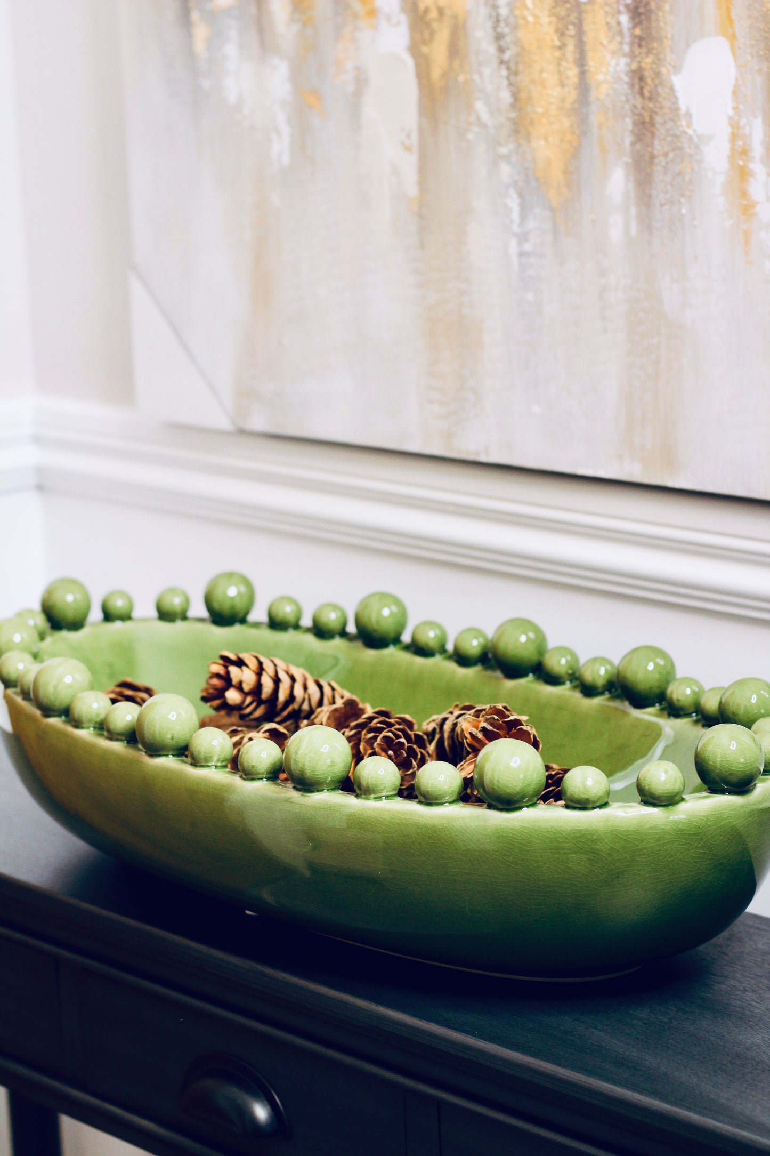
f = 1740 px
Prompt: Distance, the small green bead at pixel column 509, row 775 to the open pine cone at pixel column 267, row 689, in inches?
Response: About 9.9 inches

Prompt: Distance, the green ceramic ball at pixel column 317, row 759 to the metal cup drawer pull at pixel column 231, row 1098, in inches?
Response: About 8.5 inches

Prompt: Could you tell me the width of the open pine cone at pixel column 267, row 689, in inches?
Response: About 1.6 inches

Prompt: Let's figure out how wide the small green bead at pixel column 509, row 775 is. (in inches)
Response: About 1.5 inches

